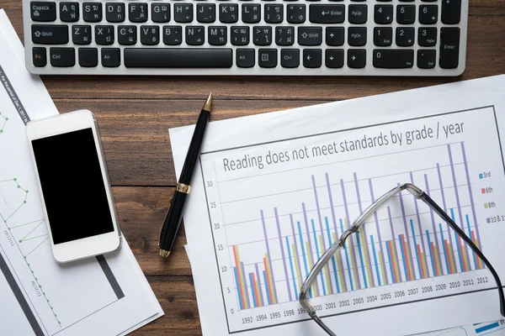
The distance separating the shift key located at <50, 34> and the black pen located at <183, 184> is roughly 165 mm.
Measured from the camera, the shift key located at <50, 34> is 532 mm away.
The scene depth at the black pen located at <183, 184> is 549 mm.
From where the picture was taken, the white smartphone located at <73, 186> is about 553 mm away.
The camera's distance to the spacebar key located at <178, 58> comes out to 538 mm.
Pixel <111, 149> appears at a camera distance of 558 mm.
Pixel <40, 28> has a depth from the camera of 532 mm.
